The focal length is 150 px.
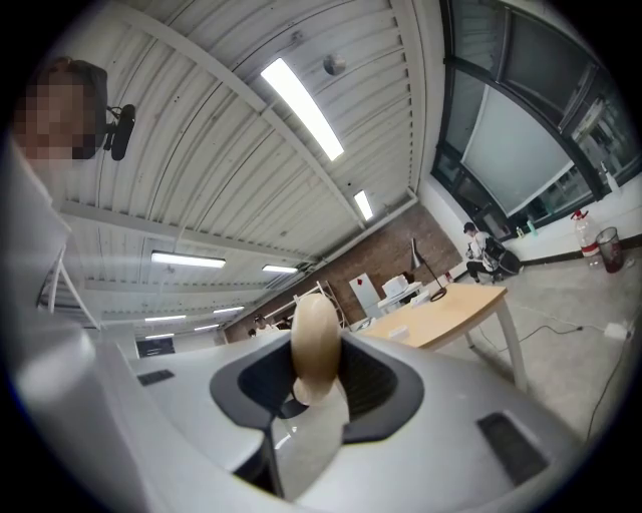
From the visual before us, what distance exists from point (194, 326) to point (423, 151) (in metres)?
9.06

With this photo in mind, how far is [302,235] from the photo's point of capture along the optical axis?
3638mm

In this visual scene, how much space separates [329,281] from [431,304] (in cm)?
421.2

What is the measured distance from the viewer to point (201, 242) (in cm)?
195.9

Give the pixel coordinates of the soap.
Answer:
(314, 341)

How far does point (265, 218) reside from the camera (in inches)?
99.98

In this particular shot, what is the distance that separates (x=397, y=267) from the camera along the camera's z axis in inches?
163.44

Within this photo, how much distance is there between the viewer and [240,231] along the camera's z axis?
8.261 feet

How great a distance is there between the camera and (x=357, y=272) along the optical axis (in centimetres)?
469.4

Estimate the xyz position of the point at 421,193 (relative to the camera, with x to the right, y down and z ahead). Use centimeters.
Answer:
(286.4, -168.7, 359.6)

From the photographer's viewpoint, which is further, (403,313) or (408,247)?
(408,247)

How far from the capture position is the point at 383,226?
446.9cm

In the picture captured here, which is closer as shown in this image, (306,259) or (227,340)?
(306,259)

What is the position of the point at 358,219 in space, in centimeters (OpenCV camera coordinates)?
(99.2, -86.8, 373.3)

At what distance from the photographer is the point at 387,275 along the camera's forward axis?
4258mm

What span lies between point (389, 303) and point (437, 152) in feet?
10.60

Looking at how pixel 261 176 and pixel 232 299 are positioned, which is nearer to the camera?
pixel 261 176

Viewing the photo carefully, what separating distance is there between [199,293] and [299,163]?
382.4 centimetres
